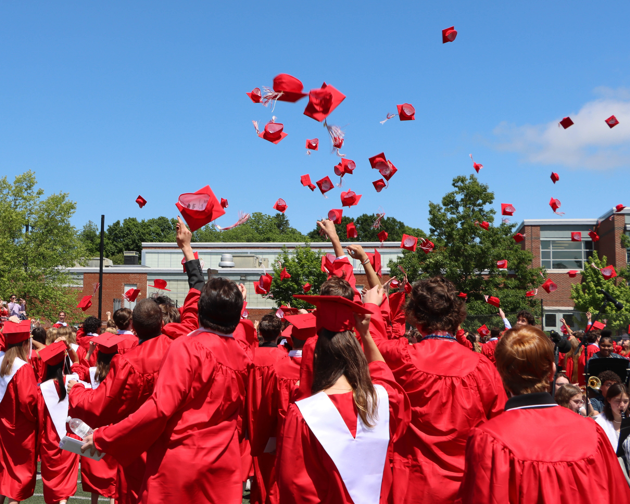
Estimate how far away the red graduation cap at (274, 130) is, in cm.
775.0
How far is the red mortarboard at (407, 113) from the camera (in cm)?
895.3
